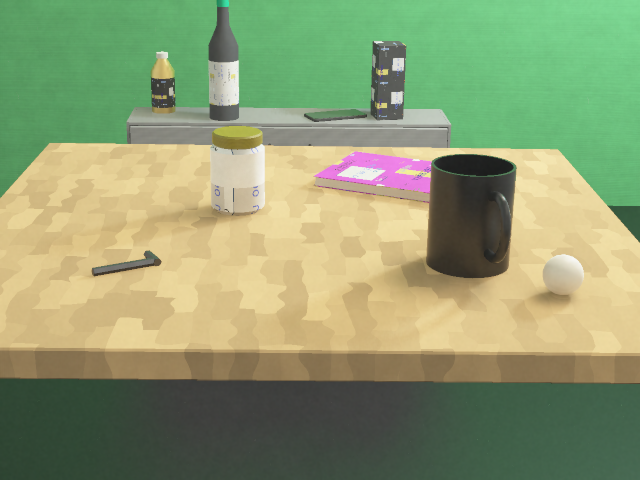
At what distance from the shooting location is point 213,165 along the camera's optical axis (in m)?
1.26

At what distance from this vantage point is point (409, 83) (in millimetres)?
3625

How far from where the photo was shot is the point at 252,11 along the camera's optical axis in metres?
3.52

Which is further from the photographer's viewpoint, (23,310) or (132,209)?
(132,209)

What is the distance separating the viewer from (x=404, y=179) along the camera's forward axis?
54.27 inches

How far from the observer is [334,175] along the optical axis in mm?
1390

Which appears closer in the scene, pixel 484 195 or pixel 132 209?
pixel 484 195

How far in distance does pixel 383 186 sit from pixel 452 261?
0.28 m

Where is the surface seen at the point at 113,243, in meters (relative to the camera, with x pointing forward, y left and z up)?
(1.171, 0.227, -0.004)

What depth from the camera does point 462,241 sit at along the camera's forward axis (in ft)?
3.54

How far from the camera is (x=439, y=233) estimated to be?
1.09 m

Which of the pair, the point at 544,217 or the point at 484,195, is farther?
the point at 544,217

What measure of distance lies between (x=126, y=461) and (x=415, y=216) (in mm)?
1106

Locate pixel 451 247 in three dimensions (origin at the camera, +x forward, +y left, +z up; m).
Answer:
(1.087, -0.134, -0.008)

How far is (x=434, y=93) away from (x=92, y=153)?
2.27 meters

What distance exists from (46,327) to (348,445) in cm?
133.7

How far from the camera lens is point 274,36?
11.660ft
